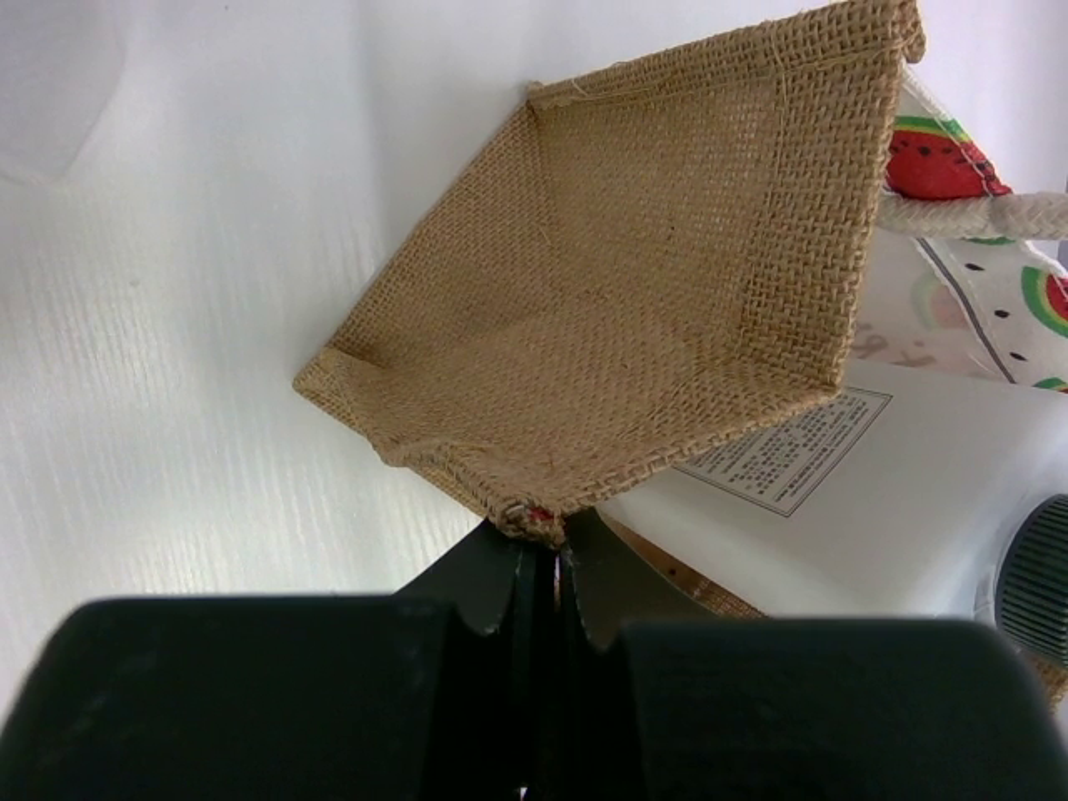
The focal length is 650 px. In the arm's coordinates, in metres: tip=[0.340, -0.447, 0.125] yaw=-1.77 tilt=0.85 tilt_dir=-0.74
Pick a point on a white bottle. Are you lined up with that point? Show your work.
White bottle: at (885, 504)
Going straight down, the gripper lands at: (406, 412)
Offset right in the image: about 0.067 m
Offset up in the image: about -0.005 m
Image right, in the arm's axes = (cos(yaw), sin(yaw)) = (cos(-1.77), sin(-1.77)) = (-0.198, -0.980)
Image up, in the arm's axes = (-sin(yaw), cos(yaw)) = (0.980, -0.198)
Move = offset right * image right + offset up * image up = 0.067 * (-0.198, -0.980) + (-0.005) * (0.980, -0.198) = (-0.018, -0.065) m
New position = tip + move = (0.340, -0.447) + (-0.018, -0.065) = (0.322, -0.512) m
Distance to move = sqrt((-0.018)^2 + (-0.065)^2) = 0.067 m
Lined up (within 0.02 m)? 0.067 >= 0.02, so no
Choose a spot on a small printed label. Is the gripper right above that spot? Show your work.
Small printed label: at (773, 468)
Going straight down, the gripper lands at: (406, 412)
Offset right in the image: about 0.065 m
Offset up in the image: about -0.003 m
Image right, in the arm's axes = (cos(yaw), sin(yaw)) = (cos(-1.77), sin(-1.77)) = (-0.198, -0.980)
Image up, in the arm's axes = (-sin(yaw), cos(yaw)) = (0.980, -0.198)
Move = offset right * image right + offset up * image up = 0.065 * (-0.198, -0.980) + (-0.003) * (0.980, -0.198) = (-0.016, -0.063) m
New position = tip + move = (0.340, -0.447) + (-0.016, -0.063) = (0.324, -0.510) m
Distance to move = sqrt((-0.016)^2 + (-0.063)^2) = 0.065 m
Lined up (within 0.02 m)? 0.065 >= 0.02, so no
